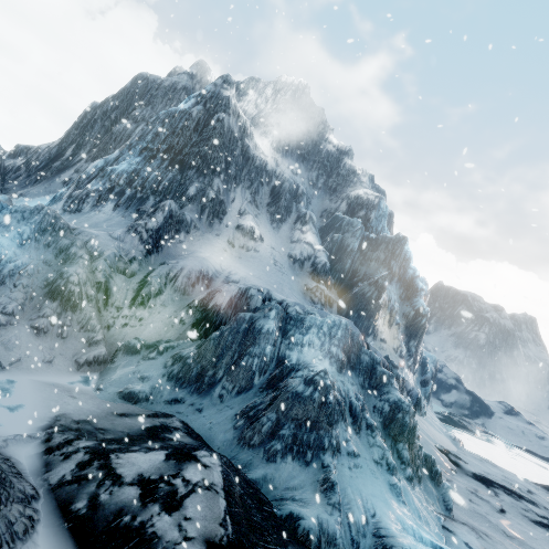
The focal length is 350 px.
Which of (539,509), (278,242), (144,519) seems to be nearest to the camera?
(144,519)

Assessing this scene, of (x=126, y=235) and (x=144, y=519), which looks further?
(x=126, y=235)

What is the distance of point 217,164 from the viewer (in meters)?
26.0

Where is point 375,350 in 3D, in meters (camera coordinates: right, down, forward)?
(4.60, 3.50, 15.91)

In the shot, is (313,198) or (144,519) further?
(313,198)

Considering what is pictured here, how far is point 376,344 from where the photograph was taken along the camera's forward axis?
2655cm

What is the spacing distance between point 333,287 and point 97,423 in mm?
21577

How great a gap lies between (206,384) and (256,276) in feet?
34.8

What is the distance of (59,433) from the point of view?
8.02m

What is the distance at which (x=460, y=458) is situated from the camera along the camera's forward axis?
19.9 meters

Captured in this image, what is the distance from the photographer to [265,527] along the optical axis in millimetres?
6818

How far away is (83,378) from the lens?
1188 cm

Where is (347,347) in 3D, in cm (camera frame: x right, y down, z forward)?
(295, 296, 1407)

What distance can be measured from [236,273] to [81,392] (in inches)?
450

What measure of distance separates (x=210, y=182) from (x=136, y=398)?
693 inches

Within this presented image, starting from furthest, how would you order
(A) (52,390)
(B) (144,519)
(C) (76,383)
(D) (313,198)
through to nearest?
(D) (313,198), (C) (76,383), (A) (52,390), (B) (144,519)

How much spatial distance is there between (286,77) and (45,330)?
39.2 m

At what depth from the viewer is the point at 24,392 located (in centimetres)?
953

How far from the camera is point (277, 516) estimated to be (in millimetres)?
7688

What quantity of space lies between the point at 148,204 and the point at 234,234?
5.92m

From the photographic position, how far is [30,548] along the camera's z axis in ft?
17.2

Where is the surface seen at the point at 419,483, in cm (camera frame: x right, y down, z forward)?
(529, 762, 1248)
